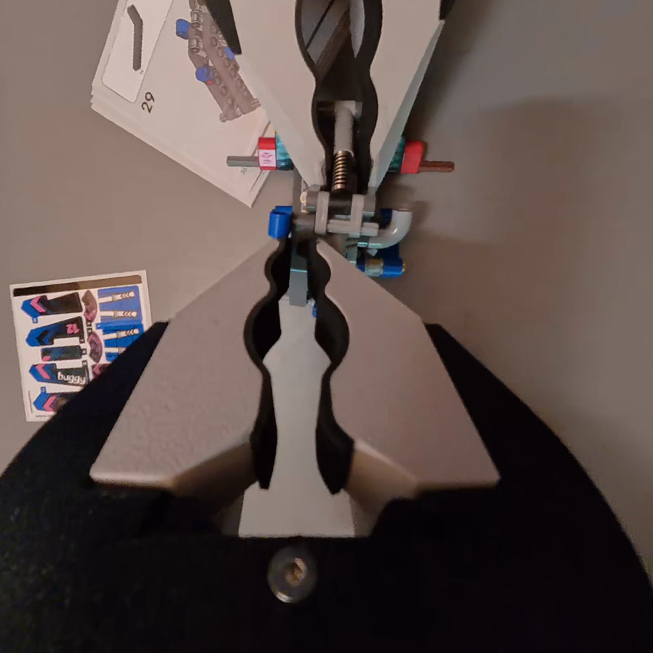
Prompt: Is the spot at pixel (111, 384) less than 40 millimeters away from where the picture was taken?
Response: no

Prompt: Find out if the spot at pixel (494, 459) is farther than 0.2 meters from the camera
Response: no

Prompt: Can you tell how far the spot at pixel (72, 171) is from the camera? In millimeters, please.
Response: Roughly 208 millimeters from the viewpoint.

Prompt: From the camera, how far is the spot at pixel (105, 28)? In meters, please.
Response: It's about 0.194 meters away.

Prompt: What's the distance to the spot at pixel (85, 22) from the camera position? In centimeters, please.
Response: 19.5 centimeters or so.

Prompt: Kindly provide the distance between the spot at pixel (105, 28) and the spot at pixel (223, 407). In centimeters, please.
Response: Just about 22.9 centimeters.

